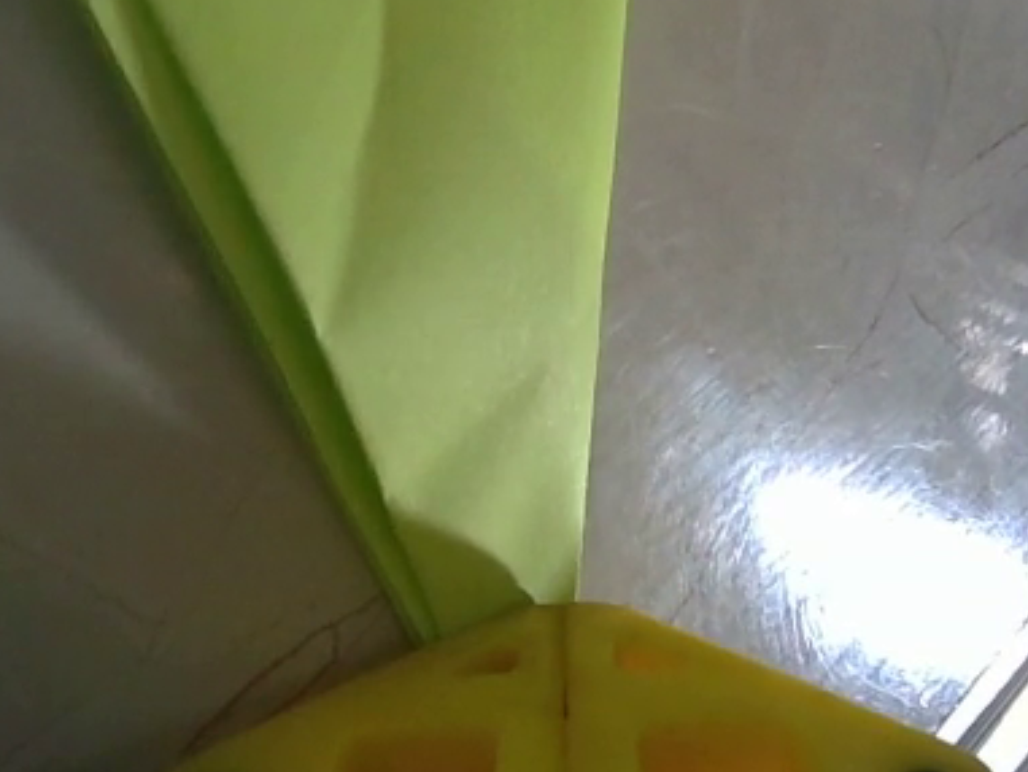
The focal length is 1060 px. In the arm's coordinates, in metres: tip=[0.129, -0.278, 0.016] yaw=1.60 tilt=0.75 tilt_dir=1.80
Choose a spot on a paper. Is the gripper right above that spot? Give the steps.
Paper: at (408, 17)
Where the gripper would land: (542, 649)
Gap right in the image ≈ -0.012 m
Gap up in the image ≈ 0.056 m
Image right, in the arm's axes = (cos(yaw), sin(yaw)) = (cos(1.60), sin(1.60)) = (-0.029, 1.000)
Image up, in the arm's axes = (-sin(yaw), cos(yaw)) = (-1.000, -0.029)
Move = gap right · image right + gap up · image up = -0.012 · (-0.029, 1.000) + 0.056 · (-1.000, -0.029) = (-0.056, -0.014) m
New position = tip + move = (0.129, -0.278) + (-0.056, -0.014) = (0.073, -0.292) m
Distance to move = √((-0.056)² + (-0.014)²) = 0.058 m
Lined up (within 0.02 m)? 0.058 ≥ 0.02, so no
